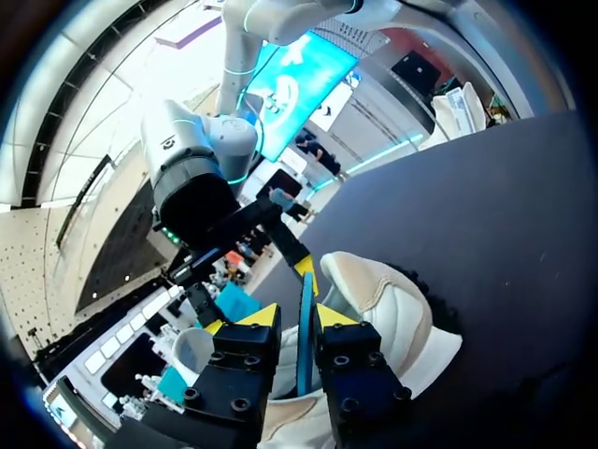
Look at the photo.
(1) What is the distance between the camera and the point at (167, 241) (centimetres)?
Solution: 606.6 centimetres.
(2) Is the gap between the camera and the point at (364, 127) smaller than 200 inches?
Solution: Yes.
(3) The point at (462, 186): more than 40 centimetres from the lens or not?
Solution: No.
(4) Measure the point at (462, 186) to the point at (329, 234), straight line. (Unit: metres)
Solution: 0.419 metres.
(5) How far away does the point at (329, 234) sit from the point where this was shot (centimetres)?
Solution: 58.7 centimetres.
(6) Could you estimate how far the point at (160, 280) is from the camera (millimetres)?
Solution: 5932 millimetres.
